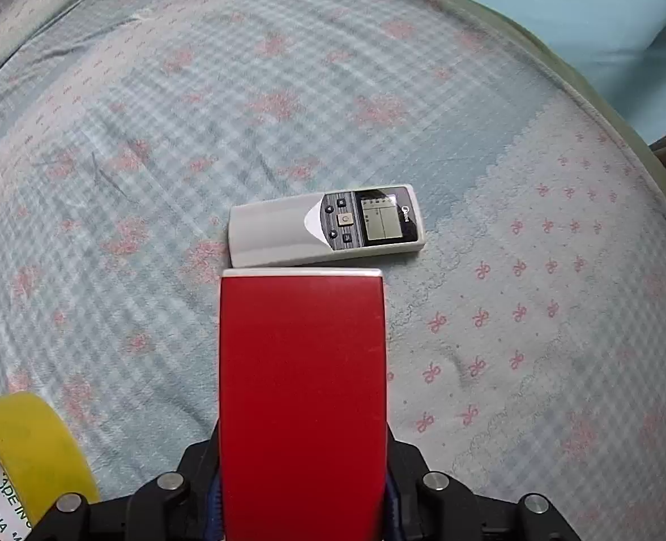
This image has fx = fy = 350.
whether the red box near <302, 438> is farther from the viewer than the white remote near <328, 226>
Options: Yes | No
No
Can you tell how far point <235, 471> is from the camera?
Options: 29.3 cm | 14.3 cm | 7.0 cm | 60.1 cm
7.0 cm
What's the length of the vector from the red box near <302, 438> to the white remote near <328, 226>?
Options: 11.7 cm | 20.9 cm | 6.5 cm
20.9 cm
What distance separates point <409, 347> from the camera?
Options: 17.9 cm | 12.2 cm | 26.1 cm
26.1 cm
